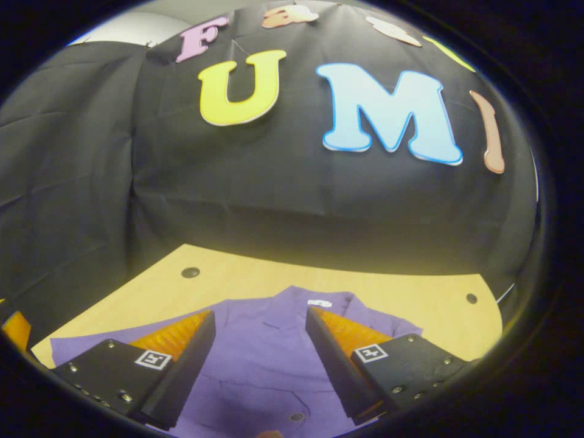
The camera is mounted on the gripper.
the tabletop at (x=243, y=283) depth from viewpoint (cm):
44.6
greater camera distance (the spot at (x=137, y=174), the purple garment at (x=264, y=359)):
spot at (x=137, y=174)
the purple garment at (x=264, y=359) ↔ the spot at (x=130, y=139) distance (cm):
110.1
